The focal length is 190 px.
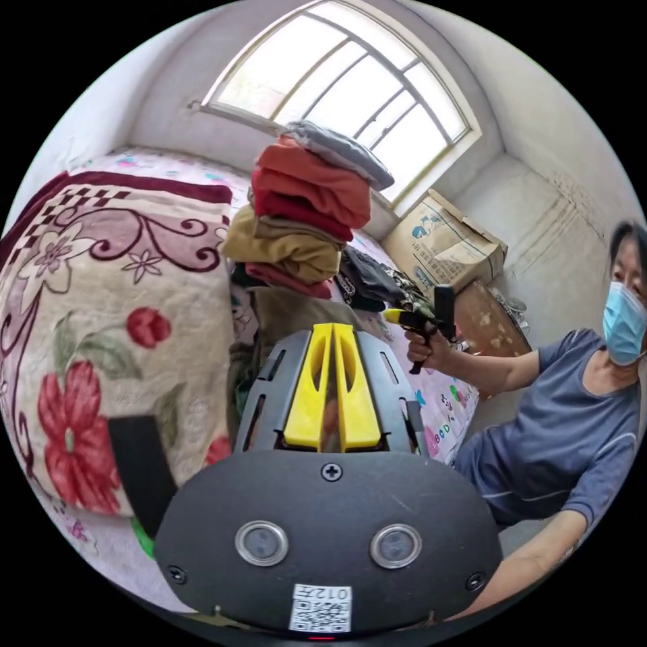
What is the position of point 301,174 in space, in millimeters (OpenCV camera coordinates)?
(-49, -317, 312)

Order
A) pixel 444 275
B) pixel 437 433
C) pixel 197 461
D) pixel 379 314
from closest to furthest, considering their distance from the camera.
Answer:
pixel 197 461
pixel 437 433
pixel 379 314
pixel 444 275

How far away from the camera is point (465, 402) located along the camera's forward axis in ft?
3.688

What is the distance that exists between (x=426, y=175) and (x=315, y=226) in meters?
2.782

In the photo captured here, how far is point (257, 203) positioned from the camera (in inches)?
15.11

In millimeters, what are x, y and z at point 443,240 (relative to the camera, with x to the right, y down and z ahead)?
(1334, -1009, 1771)

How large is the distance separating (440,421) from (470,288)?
1528mm

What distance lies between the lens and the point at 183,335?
0.343 meters

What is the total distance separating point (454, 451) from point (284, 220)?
1.177 meters

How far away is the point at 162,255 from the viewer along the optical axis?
40.0 centimetres

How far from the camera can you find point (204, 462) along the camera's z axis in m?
0.233

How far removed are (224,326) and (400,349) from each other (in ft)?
2.666

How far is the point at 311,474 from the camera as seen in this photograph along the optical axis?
0.153ft

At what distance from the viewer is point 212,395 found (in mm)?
316

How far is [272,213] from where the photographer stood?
0.397 m

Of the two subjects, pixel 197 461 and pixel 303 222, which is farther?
pixel 303 222

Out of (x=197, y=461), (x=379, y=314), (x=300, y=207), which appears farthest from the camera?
(x=379, y=314)

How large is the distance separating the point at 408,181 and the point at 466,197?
93.8 cm

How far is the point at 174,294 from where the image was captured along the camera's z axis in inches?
14.75

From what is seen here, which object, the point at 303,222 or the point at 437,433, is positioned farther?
the point at 437,433

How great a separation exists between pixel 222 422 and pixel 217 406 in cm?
3.4

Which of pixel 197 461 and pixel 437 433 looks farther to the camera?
pixel 437 433

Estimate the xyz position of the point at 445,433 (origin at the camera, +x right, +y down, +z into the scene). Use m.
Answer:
(0.588, 0.509, 0.740)
